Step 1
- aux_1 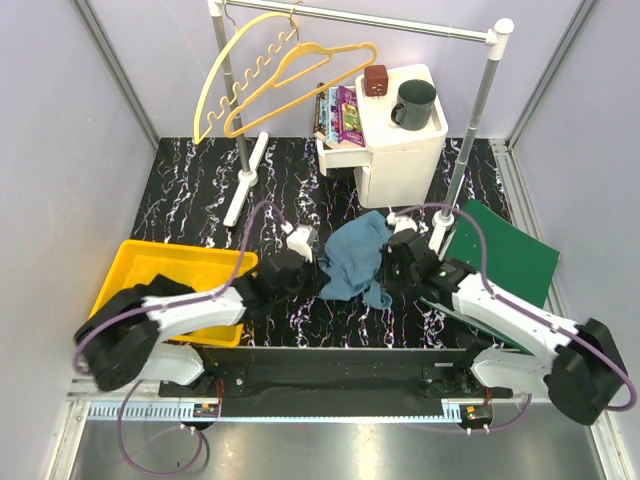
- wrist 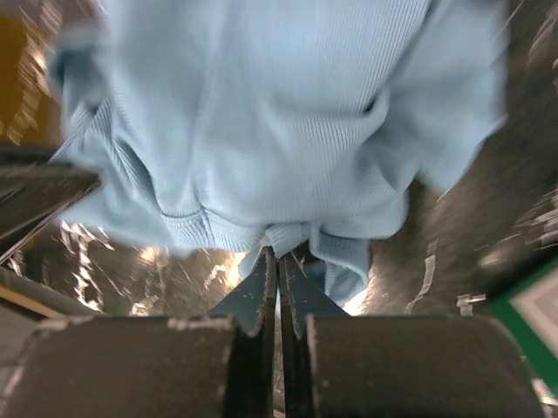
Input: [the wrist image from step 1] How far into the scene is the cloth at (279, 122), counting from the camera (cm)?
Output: Around 16.0 cm
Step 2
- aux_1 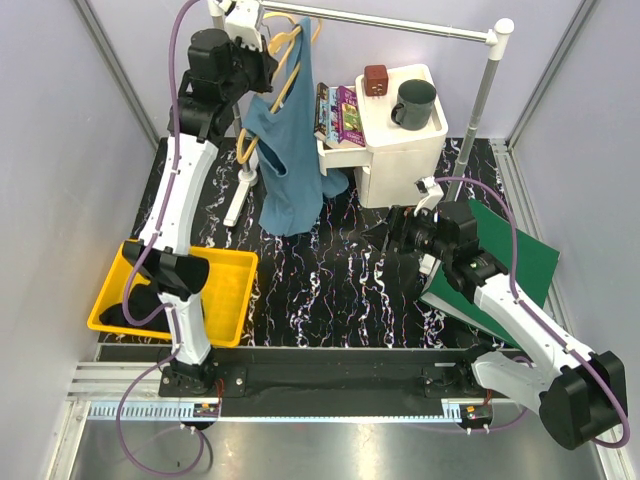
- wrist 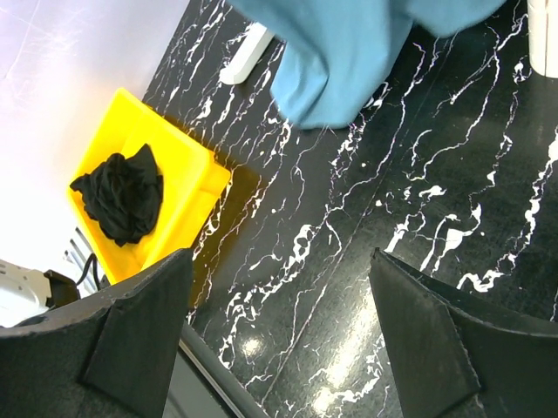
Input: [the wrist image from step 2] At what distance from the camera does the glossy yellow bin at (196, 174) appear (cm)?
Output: Around 44.3 cm
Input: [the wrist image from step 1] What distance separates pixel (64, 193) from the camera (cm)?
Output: Around 17.4 cm
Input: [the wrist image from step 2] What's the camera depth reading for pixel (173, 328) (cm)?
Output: Around 12.3 cm
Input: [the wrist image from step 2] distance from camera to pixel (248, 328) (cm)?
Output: Around 40.7 cm
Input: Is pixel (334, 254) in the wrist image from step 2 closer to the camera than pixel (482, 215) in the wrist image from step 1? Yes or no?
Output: No
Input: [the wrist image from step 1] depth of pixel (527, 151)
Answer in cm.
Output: Around 18.7 cm
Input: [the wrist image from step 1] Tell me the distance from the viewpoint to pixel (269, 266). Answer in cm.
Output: Around 11.7 cm
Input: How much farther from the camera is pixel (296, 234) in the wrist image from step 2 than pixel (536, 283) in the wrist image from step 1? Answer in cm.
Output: 22.2 cm
